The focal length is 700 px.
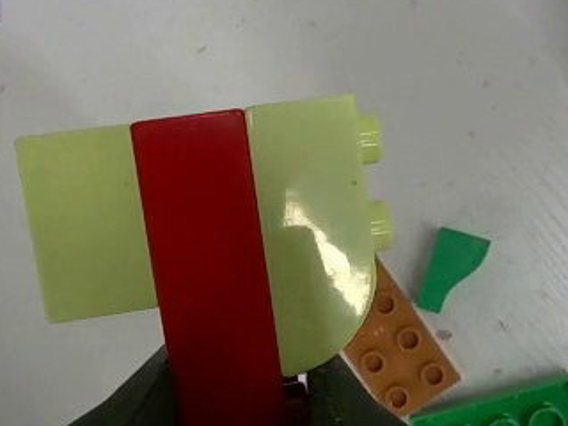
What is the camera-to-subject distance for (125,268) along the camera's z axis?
0.119m

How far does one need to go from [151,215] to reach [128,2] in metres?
0.216

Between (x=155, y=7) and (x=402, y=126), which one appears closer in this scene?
(x=402, y=126)

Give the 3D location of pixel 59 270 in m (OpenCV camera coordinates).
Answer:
(-0.038, 0.010, 0.118)

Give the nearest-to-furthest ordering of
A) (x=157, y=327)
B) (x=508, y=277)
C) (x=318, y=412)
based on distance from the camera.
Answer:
(x=318, y=412)
(x=508, y=277)
(x=157, y=327)

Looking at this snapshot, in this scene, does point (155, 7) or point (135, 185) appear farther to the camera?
point (155, 7)

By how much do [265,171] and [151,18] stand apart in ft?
0.681

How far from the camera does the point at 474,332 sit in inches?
10.65

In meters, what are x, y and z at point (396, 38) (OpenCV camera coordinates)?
(0.045, -0.069, 0.285)

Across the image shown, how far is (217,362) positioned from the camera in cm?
12.1

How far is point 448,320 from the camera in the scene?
0.273 m

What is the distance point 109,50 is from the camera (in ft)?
1.011

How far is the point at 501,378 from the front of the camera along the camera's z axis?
0.876 feet

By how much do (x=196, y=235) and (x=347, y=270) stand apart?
0.087 feet

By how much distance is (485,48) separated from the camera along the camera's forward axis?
0.278m

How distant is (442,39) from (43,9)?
174mm

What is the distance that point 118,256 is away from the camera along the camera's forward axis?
0.388 ft

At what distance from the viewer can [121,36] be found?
30.8 centimetres

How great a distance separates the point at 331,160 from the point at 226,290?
0.093ft

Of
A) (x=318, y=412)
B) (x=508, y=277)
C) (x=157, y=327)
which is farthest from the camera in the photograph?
(x=157, y=327)

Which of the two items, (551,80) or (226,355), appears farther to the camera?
(551,80)

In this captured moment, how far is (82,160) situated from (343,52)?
18.9 cm

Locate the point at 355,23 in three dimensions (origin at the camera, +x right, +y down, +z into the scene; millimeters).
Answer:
(29, -76, 288)
